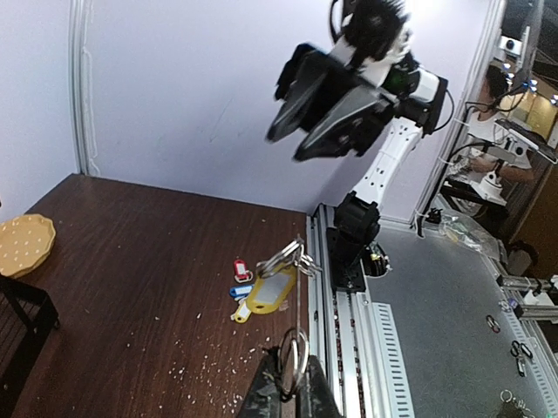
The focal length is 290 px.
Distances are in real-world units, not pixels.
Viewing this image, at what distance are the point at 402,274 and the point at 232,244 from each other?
38.2 cm

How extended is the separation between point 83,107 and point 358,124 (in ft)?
2.630

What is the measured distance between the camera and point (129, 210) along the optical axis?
2.049 ft

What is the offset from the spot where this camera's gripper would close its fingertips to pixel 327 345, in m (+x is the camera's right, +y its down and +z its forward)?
(0.064, 0.155, 0.349)

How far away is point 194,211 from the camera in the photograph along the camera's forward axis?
0.675 metres

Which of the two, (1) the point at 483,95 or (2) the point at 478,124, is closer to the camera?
(1) the point at 483,95

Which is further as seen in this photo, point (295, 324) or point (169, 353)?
point (295, 324)

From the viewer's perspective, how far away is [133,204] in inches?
25.44

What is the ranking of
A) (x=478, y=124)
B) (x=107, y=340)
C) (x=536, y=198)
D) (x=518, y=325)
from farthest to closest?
1. (x=536, y=198)
2. (x=478, y=124)
3. (x=518, y=325)
4. (x=107, y=340)

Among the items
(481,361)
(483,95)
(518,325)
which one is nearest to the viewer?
(481,361)

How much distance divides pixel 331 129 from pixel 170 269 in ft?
1.415

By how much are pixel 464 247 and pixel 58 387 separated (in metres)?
0.986

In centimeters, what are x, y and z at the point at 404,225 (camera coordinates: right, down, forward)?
(33.6, 2.4, 79.6)

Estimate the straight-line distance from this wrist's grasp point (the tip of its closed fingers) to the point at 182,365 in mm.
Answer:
346

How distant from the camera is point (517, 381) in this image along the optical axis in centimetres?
39.2

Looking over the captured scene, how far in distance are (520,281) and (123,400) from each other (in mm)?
945

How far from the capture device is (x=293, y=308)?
0.494 meters

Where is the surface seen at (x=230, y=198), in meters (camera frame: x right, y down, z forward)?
(-0.157, -0.054, 0.799)

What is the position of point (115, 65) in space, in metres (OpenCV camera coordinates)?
(-0.447, -0.395, 0.603)

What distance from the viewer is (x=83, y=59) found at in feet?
1.900

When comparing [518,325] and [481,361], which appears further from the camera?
[518,325]

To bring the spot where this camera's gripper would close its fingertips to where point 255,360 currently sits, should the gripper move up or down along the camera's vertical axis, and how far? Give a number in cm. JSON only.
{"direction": "down", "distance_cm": 15.8}

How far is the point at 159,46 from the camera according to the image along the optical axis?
1.912 ft

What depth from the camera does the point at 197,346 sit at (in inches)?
15.57

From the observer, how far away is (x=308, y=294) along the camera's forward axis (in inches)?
20.80

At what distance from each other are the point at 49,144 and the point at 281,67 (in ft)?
2.071

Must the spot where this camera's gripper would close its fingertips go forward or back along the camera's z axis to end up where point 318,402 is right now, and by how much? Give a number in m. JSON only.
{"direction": "back", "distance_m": 0.031}
